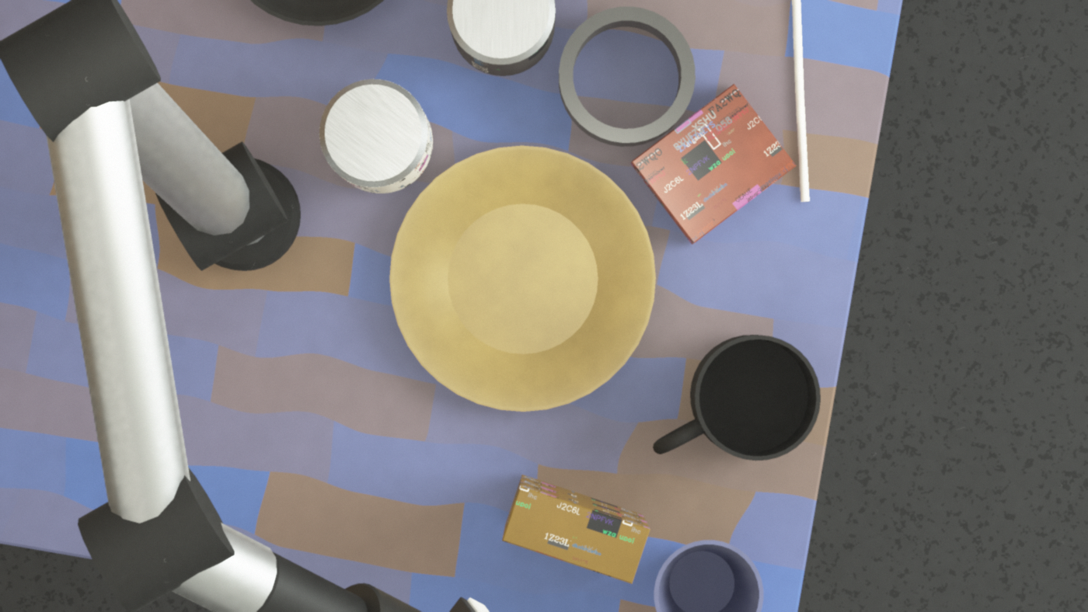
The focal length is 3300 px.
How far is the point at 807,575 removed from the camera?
3.013 meters

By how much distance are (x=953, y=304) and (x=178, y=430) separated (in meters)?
1.321

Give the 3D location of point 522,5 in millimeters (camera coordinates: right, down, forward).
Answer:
(-15, -204, 2248)

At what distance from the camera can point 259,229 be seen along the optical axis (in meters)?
2.174

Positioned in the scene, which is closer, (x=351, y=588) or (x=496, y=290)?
(x=351, y=588)

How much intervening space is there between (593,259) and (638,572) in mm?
226

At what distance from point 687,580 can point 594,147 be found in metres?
0.316

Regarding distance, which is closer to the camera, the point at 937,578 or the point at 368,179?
the point at 368,179

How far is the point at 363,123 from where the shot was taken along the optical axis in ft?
7.375

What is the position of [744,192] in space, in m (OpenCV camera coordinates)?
(0.141, -0.080, 2.329)

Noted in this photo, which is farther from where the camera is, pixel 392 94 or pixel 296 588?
pixel 392 94

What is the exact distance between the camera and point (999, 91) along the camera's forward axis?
301.6 centimetres

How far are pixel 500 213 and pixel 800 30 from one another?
0.250 metres

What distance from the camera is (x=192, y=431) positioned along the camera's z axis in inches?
92.77

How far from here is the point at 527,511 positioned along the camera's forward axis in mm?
2181

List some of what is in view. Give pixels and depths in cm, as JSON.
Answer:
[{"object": "plate", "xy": [522, 278], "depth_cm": 235.3}]

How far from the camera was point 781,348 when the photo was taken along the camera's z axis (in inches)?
92.63

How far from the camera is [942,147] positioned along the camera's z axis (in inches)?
118.74
